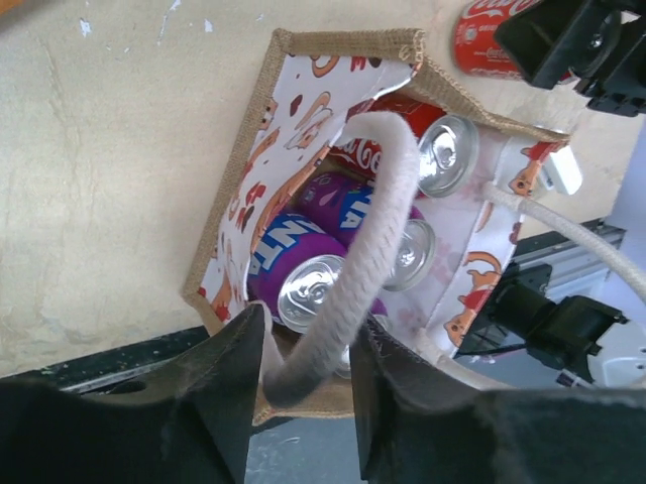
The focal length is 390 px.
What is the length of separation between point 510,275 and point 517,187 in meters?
0.338

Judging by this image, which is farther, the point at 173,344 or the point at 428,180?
the point at 173,344

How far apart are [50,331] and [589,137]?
2.077 ft

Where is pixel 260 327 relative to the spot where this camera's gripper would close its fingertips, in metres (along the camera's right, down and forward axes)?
(-0.015, 0.003, -0.013)

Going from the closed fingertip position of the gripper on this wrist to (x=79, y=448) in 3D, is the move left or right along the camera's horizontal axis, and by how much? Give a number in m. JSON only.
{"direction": "left", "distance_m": 0.018}

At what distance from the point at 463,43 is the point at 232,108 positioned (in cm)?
20.7

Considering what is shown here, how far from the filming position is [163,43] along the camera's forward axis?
0.247 m

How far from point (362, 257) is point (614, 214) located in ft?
2.473

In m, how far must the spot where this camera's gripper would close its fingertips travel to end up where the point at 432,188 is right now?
0.142

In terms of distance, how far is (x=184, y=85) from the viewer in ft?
0.859

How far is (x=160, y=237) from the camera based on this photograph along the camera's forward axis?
29.4 cm

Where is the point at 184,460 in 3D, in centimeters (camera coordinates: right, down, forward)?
(-2.3, 3.5, 6.3)

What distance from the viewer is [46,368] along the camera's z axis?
302 mm

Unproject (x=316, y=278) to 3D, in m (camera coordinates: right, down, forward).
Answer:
(-0.007, 0.020, 0.234)

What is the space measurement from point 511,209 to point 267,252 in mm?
156

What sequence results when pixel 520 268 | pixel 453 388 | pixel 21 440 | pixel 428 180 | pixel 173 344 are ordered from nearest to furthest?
pixel 21 440 < pixel 453 388 < pixel 428 180 < pixel 173 344 < pixel 520 268

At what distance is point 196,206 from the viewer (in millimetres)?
297

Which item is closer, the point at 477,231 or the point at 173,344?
the point at 477,231

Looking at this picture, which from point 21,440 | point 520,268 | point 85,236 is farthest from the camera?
point 520,268

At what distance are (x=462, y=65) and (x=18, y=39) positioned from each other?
326 millimetres

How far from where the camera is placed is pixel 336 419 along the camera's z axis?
47.2cm

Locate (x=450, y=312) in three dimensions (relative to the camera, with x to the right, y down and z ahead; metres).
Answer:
(0.086, 0.047, 0.274)

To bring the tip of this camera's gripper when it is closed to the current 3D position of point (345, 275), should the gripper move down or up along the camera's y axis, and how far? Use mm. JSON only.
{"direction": "up", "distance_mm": 18}

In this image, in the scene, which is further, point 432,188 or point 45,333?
point 45,333

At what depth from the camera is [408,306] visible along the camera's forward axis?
30.3cm

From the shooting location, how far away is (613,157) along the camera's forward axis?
56.8 centimetres

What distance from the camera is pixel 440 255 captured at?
11.36 inches
